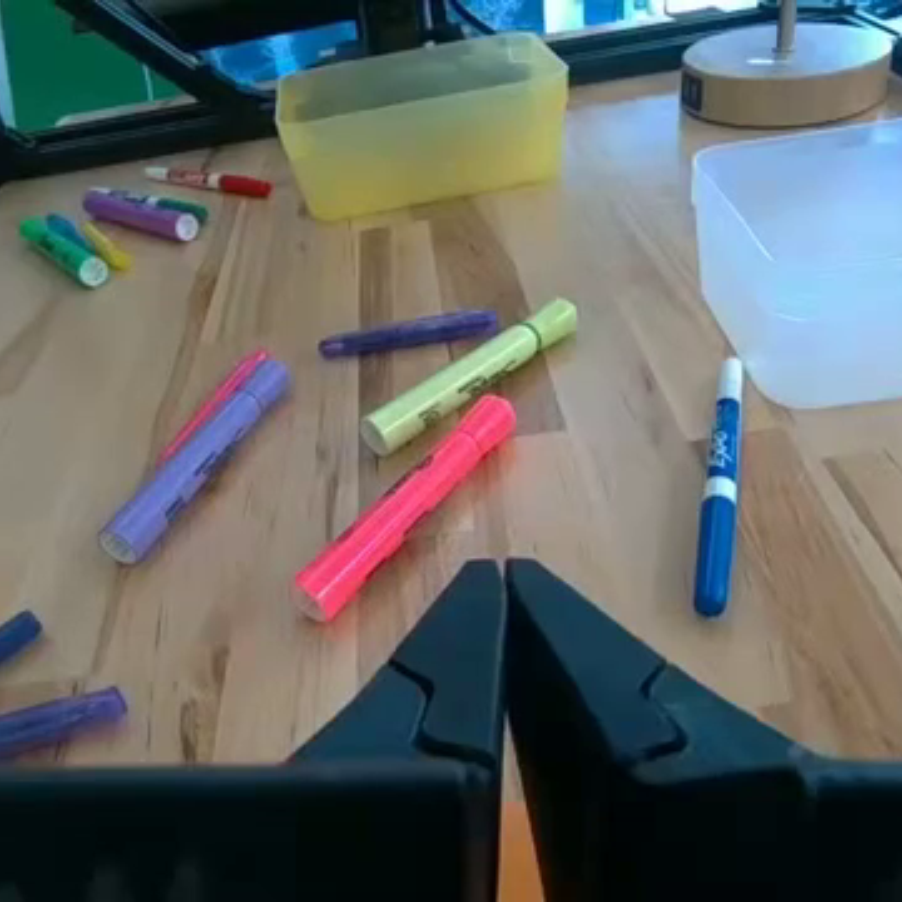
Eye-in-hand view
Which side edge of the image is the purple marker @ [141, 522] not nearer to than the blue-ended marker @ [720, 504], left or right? right
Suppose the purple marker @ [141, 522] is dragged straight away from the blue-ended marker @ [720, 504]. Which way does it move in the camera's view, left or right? left
